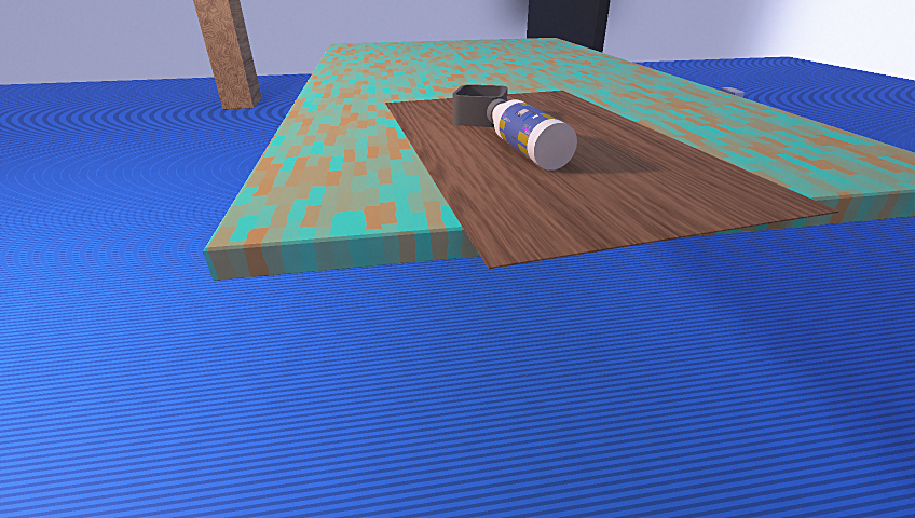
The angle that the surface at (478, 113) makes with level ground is 90 deg.
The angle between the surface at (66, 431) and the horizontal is 0 deg.
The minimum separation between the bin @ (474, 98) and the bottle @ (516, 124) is 1.5 cm.
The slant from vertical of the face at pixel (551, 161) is 0 deg.
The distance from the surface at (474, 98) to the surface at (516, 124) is 12.4 cm.
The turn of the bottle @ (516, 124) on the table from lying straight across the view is 72 deg.
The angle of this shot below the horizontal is 32 deg.
